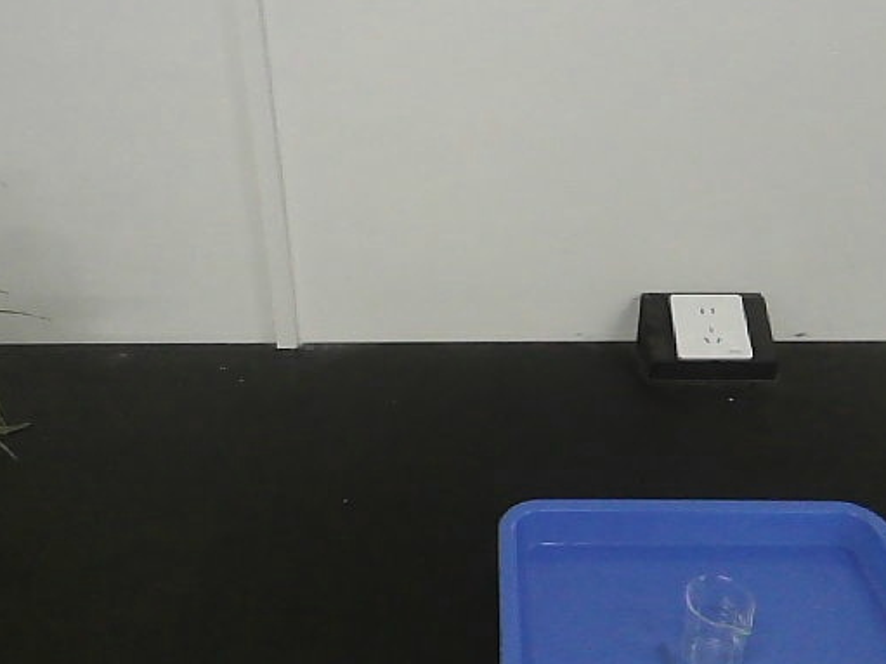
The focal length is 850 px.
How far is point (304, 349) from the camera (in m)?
1.051
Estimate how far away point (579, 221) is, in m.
1.004
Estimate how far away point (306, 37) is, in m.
0.911
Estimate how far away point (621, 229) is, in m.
1.007
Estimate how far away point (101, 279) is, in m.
1.039
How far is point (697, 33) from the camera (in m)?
0.916
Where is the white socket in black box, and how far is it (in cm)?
(680, 335), 98.8 cm
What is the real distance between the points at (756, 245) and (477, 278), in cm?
33.6
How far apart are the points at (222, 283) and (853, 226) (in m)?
0.761
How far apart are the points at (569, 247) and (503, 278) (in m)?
0.089
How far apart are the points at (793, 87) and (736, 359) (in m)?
0.311
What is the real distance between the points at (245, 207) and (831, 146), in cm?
67.9
